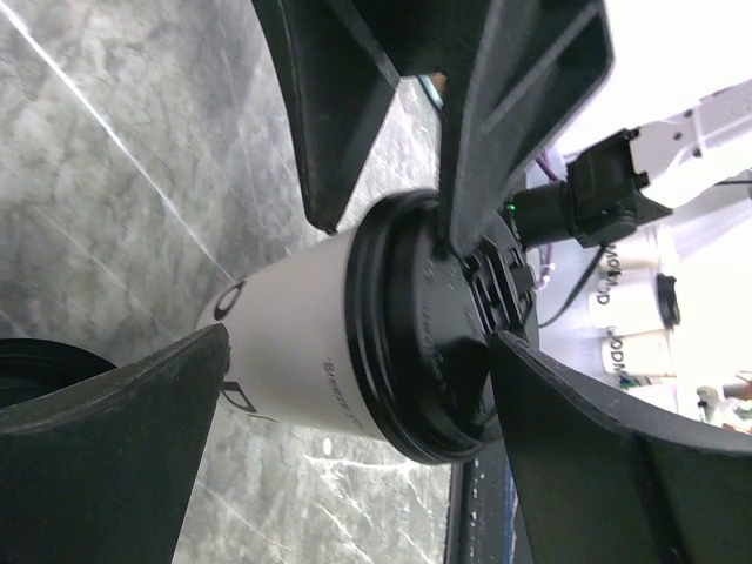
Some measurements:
the cup at (358, 337) physical width = 7.1 cm
